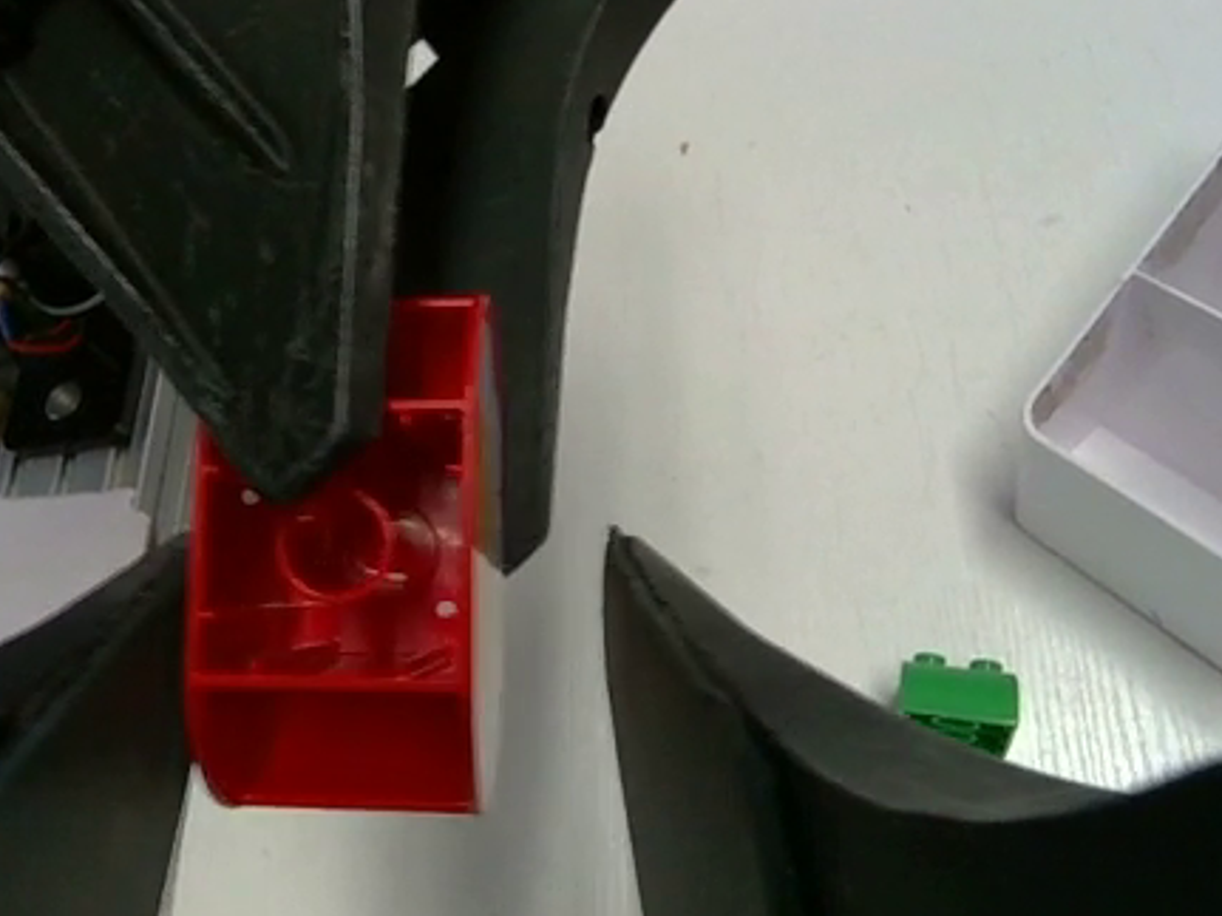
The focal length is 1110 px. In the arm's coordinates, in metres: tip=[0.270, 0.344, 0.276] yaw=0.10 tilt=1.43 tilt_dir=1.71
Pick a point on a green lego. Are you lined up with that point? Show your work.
Green lego: at (971, 704)
Spot straight below the gripper: (410, 560)
Gap right in the image ≈ 0.093 m
Gap up in the image ≈ 0.033 m, ignoring height (the point only appears below the landing spot because of the viewpoint)
Image right, in the arm's axes = (cos(yaw), sin(yaw)) = (cos(0.10), sin(0.10)) = (0.995, 0.100)
Image up, in the arm's axes = (-sin(yaw), cos(yaw)) = (-0.100, 0.995)
Move = gap right × image right + gap up × image up = 0.093 × (0.995, 0.100) + 0.033 × (-0.100, 0.995) = (0.089, 0.042) m
New position = tip + move = (0.270, 0.344) + (0.089, 0.042) = (0.359, 0.386) m
Length of the move = √(0.089² + 0.042²) = 0.098 m
Lined up (within 0.02 m)? 0.098 ≥ 0.02, so no
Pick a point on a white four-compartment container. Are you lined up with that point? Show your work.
White four-compartment container: at (1189, 469)
Spot straight below the gripper: (410, 560)
Gap right in the image ≈ 0.177 m
Gap up in the image ≈ 0.110 m
Image right, in the arm's axes = (cos(yaw), sin(yaw)) = (cos(0.10), sin(0.10)) = (0.995, 0.100)
Image up, in the arm's axes = (-sin(yaw), cos(yaw)) = (-0.100, 0.995)
Move = gap right × image right + gap up × image up = 0.177 × (0.995, 0.100) + 0.110 × (-0.100, 0.995) = (0.165, 0.127) m
New position = tip + move = (0.270, 0.344) + (0.165, 0.127) = (0.435, 0.471) m
Length of the move = √(0.165² + 0.127²) = 0.208 m
Lined up (within 0.02 m)? 0.208 ≥ 0.02, so no
